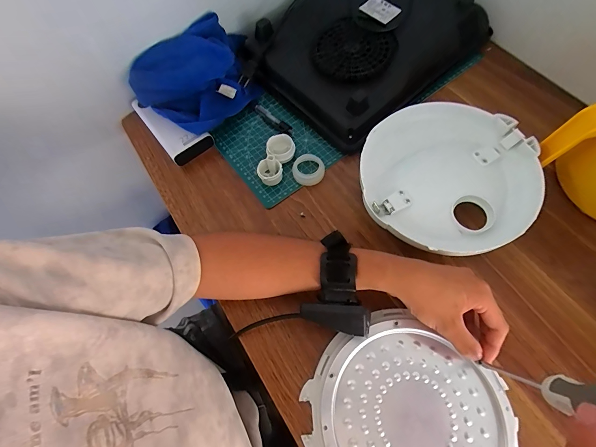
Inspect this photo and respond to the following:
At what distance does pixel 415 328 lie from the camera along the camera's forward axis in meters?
0.336

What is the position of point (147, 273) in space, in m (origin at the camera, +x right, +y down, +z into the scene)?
(-0.133, 0.044, 0.273)

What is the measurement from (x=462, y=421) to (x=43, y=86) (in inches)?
37.43

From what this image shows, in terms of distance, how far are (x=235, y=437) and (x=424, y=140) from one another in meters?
0.426

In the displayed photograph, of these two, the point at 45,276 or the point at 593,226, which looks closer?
the point at 45,276

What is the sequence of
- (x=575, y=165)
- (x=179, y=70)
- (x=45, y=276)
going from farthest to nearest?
(x=179, y=70), (x=575, y=165), (x=45, y=276)

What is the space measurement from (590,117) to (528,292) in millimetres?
197

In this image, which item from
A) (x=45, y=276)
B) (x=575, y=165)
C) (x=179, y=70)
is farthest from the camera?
(x=179, y=70)

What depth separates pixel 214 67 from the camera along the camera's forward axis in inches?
18.37

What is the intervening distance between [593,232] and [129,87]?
672 millimetres

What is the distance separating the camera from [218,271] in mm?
318

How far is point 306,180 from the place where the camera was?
0.430 m

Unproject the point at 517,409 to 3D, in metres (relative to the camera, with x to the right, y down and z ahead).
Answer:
(0.225, 0.190, 0.317)

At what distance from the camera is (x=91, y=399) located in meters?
0.220

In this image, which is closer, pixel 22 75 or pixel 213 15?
pixel 213 15

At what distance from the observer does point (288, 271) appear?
1.040 ft

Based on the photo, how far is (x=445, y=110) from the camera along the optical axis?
40.5cm

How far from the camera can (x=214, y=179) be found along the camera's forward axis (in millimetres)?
458

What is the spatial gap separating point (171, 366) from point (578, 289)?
456mm

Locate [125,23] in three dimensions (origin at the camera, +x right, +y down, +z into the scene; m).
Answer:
(-0.275, -0.318, 0.493)

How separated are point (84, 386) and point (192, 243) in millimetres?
144

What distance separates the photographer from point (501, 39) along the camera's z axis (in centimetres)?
52.4
